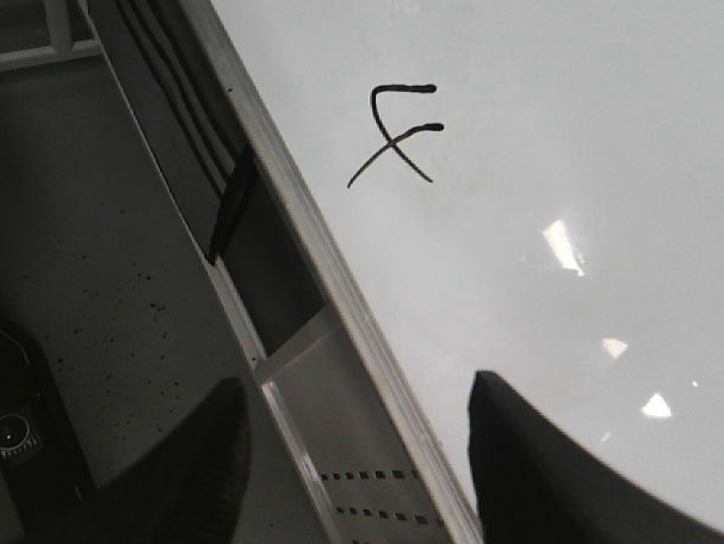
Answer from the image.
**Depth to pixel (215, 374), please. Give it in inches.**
About 42.4in from the camera.

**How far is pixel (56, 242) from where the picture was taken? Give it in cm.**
About 105.6cm from the camera.

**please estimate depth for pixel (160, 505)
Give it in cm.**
Maybe 7.1cm.

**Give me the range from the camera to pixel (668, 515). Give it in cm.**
6.9cm.

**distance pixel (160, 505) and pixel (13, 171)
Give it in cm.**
I get 118.8cm.

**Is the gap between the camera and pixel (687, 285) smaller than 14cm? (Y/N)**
N

